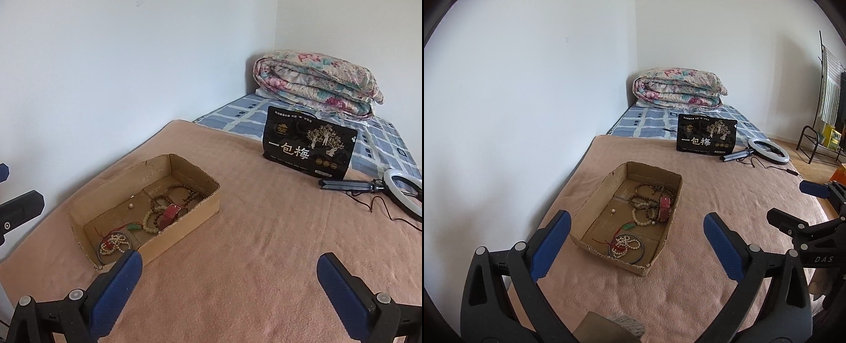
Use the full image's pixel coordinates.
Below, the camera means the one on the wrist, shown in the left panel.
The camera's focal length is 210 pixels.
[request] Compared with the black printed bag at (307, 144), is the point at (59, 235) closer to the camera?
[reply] yes
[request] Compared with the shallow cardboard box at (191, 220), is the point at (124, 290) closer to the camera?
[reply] yes
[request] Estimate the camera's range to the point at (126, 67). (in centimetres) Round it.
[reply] 49 centimetres
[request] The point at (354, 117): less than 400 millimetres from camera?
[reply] no
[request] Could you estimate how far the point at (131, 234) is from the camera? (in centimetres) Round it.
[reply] 35 centimetres
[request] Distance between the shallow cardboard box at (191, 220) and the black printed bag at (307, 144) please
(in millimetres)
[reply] 337 millimetres
